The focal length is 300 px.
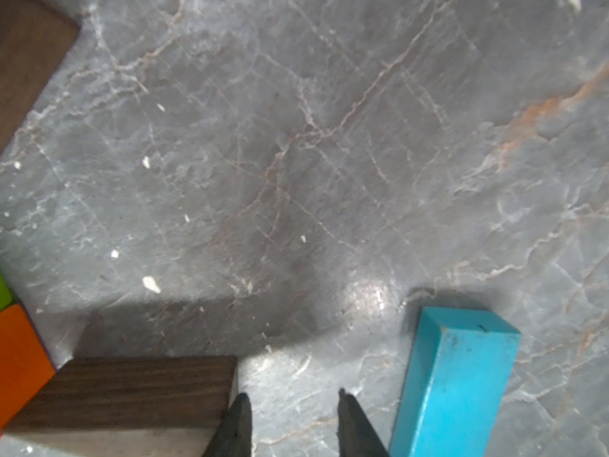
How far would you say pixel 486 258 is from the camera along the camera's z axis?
0.361 ft

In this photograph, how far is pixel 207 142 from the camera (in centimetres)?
9.3

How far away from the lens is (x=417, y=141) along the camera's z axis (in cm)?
9.9

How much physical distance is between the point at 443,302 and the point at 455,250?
0.064 feet

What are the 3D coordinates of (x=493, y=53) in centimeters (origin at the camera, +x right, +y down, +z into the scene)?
(5.9, -5.1, 9.5)

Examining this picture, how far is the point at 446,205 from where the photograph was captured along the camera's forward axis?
0.342 ft

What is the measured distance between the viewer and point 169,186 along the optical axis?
9.5cm

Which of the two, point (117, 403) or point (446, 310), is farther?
point (446, 310)

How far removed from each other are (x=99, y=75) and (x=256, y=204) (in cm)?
5.7

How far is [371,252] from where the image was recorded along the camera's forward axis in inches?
4.16

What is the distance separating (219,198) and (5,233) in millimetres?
69

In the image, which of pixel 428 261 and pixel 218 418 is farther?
pixel 428 261

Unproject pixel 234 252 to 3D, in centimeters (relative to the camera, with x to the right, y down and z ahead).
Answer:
(-2.4, 0.8, 10.1)

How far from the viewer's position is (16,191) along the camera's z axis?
91 millimetres

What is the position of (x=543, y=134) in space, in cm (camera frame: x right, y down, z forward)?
(8.0, -2.9, 10.2)

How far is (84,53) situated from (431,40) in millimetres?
102

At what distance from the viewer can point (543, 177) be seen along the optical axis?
0.105m

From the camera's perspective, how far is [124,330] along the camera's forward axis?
0.340ft

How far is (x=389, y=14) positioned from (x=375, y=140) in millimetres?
33

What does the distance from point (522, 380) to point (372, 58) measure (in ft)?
0.434

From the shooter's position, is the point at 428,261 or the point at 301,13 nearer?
the point at 301,13
